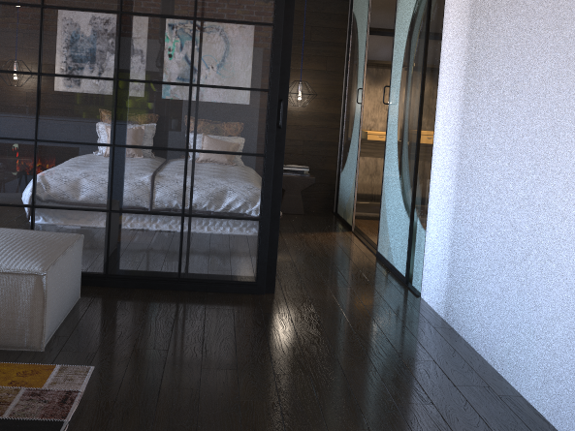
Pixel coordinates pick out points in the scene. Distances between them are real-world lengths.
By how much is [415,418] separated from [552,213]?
0.94 meters

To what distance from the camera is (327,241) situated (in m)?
7.23

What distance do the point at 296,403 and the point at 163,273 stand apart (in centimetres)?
194

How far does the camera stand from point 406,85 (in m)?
5.95

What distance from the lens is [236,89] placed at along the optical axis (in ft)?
16.1

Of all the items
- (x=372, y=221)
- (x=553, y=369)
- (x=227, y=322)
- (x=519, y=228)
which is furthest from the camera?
(x=372, y=221)

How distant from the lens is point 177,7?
190 inches

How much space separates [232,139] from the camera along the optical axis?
4936mm

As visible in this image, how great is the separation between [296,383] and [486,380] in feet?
2.76

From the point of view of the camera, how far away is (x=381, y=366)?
12.5 feet

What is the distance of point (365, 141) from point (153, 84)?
13.6 feet

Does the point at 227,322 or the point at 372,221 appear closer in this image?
the point at 227,322

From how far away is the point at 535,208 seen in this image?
3.48m

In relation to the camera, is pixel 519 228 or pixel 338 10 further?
pixel 338 10

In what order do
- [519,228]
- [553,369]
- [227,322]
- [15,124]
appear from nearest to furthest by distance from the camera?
[553,369] → [519,228] → [227,322] → [15,124]

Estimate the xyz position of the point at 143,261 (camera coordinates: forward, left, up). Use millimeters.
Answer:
(4990, 833, -261)

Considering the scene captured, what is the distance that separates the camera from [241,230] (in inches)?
197

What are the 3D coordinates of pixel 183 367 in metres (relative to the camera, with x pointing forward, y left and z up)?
(3.60, 0.43, -0.63)

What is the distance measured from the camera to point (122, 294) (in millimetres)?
4816

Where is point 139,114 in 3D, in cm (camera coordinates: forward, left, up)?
(488, 84, 57)

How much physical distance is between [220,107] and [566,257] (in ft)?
7.81

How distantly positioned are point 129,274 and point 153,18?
1468 mm

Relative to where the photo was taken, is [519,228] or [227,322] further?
[227,322]
